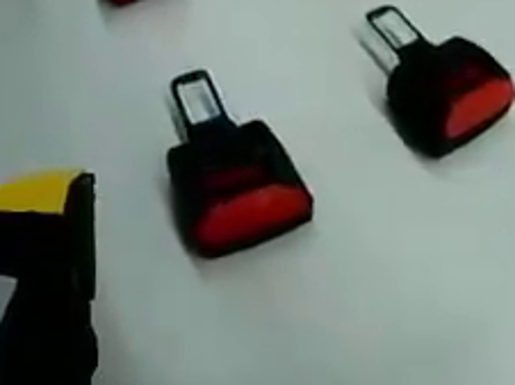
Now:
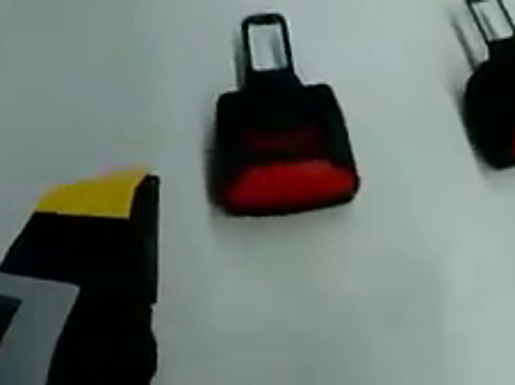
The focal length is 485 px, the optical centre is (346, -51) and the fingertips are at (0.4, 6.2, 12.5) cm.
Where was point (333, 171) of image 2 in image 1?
[288, 194]
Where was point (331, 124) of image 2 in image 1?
[273, 154]
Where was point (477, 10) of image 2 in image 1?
[379, 24]
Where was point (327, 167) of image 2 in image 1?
[280, 191]
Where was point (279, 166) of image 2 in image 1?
[237, 200]
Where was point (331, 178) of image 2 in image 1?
[287, 201]
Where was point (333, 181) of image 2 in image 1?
[290, 203]
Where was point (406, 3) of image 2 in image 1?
[314, 34]
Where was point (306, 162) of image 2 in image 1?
[260, 191]
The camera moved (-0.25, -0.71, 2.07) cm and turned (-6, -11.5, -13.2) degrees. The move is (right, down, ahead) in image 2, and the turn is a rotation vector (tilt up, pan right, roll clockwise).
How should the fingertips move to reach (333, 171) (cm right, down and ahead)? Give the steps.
Match in image 1: (288, 194)
Lens distortion: too large to triangulate
Estimated depth ≈ 15.7 cm
Right of the camera ≈ -0.4 cm
Down from the camera ≈ 7.8 cm
Offset = (right, down, depth) - fingertips = (-0.4, 7.8, 15.7) - (0.4, 6.2, 12.5) = (-0.8, 1.6, 3.2) cm
Between the fingers? no
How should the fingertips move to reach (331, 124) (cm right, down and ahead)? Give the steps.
Match in image 1: (273, 154)
Lens distortion: too large to triangulate
Estimated depth ≈ 17.0 cm
Right of the camera ≈ -0.5 cm
Down from the camera ≈ 6.4 cm
Offset = (right, down, depth) - fingertips = (-0.5, 6.4, 17.0) - (0.4, 6.2, 12.5) = (-0.9, 0.2, 4.5) cm
Between the fingers? no
